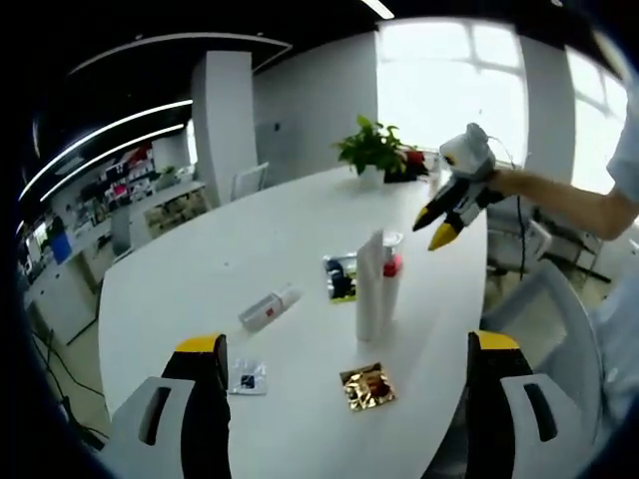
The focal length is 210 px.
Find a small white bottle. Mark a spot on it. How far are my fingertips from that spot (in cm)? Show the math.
Where the fingertips would meet: at (336, 327), depth ~ 12.4 cm
Small white bottle: at (267, 307), depth ~ 34.9 cm
Ahead = object depth - fingertip depth = 34.9 - 12.4 = 22.5 cm
Right of the fingertips ~ -12.8 cm
Down from the fingertips ~ 5.9 cm
Total distance = sqrt(ahead**2 + right**2 + down**2) = sqrt(22.5**2 + (-12.8)**2 + 5.9**2) = 26.5 cm
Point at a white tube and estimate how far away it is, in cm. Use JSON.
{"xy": [368, 287], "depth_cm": 22.3}
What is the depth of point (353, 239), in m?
0.60
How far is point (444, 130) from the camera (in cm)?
180.8
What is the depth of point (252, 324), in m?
0.33
